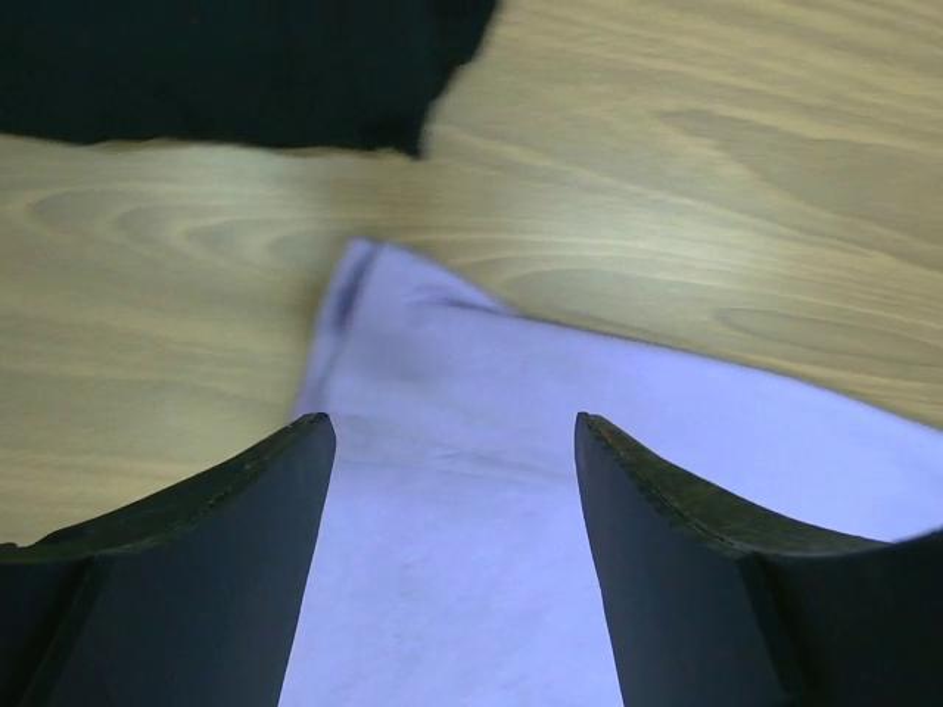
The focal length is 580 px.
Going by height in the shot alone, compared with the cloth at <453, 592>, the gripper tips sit higher.
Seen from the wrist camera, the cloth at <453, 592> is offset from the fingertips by 0.004 meters to the left.
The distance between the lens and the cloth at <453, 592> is 0.264 meters.
